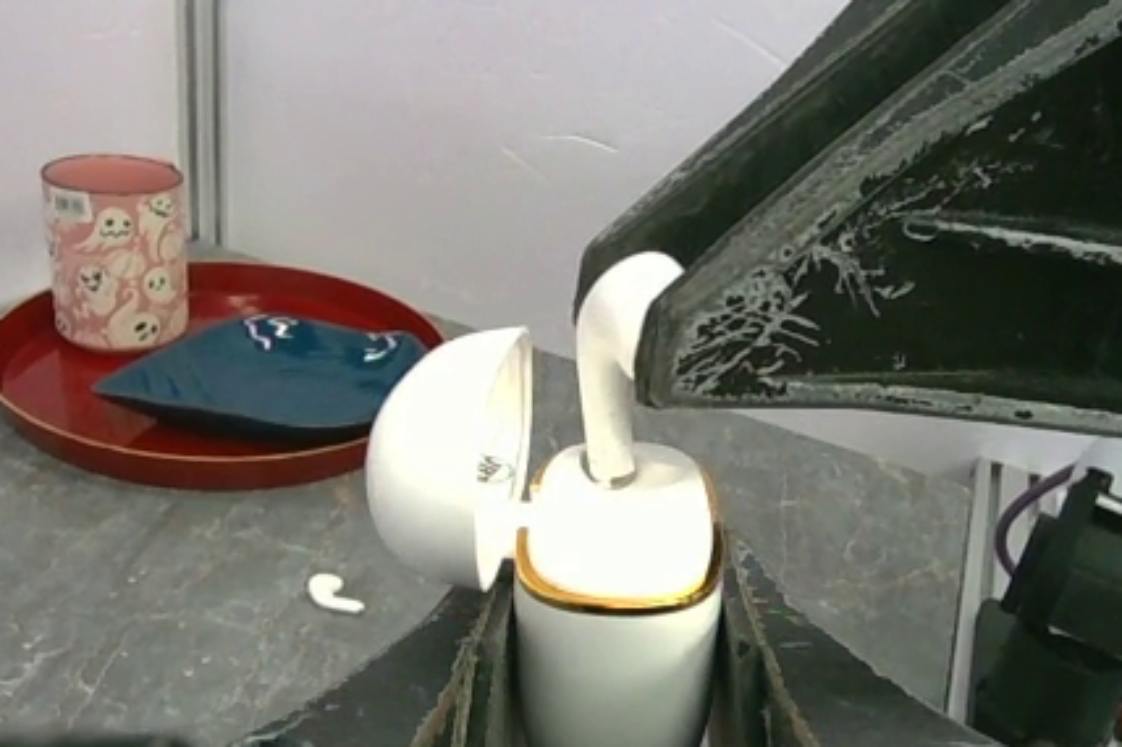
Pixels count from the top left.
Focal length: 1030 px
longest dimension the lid Roughly 3 cm.
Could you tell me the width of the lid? 2 cm
